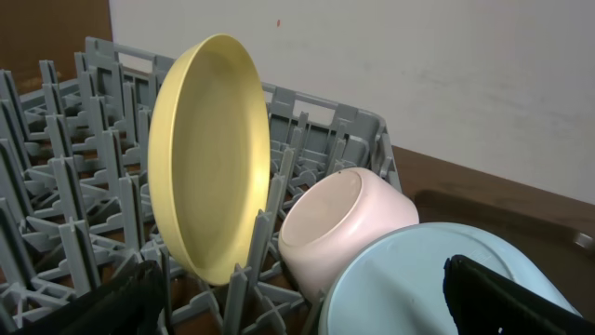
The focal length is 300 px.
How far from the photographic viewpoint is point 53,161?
0.222 metres

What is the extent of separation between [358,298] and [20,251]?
231mm

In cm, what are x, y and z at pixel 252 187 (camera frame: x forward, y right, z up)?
(30.9, -4.9, -2.0)

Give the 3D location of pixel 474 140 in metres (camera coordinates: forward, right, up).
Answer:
(0.562, 0.327, 0.050)

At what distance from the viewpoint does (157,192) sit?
0.158 meters

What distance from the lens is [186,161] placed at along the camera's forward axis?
215 mm

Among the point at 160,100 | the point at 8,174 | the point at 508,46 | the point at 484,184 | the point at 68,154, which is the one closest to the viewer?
the point at 160,100

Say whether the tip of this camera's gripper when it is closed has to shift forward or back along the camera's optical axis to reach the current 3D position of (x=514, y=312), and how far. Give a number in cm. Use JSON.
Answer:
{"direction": "back", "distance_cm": 3.1}

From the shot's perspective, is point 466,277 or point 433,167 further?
point 433,167

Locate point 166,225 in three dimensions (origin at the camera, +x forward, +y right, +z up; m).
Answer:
(0.162, -0.072, -0.031)

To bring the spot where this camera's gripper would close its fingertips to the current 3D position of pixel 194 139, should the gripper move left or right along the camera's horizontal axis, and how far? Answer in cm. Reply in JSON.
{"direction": "left", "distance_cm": 7.7}

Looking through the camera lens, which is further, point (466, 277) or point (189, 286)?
point (189, 286)

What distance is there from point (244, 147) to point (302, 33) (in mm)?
332

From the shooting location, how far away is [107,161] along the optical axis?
0.285 meters

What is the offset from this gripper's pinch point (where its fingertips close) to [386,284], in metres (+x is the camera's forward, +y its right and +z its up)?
(0.056, 0.044, -0.025)

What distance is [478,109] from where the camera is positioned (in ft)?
1.759

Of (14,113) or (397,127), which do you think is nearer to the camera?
(14,113)

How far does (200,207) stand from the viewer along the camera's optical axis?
0.235 m

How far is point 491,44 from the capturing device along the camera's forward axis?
0.487 meters

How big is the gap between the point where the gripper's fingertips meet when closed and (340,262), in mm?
113

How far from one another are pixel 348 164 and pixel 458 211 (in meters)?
0.180

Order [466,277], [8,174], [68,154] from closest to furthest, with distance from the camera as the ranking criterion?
[466,277]
[8,174]
[68,154]

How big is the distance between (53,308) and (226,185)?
0.489 feet

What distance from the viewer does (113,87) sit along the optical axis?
0.476m

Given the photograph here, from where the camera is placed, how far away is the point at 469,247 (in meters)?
0.135

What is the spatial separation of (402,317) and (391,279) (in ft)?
0.058

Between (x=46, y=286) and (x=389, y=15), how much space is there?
0.554 metres
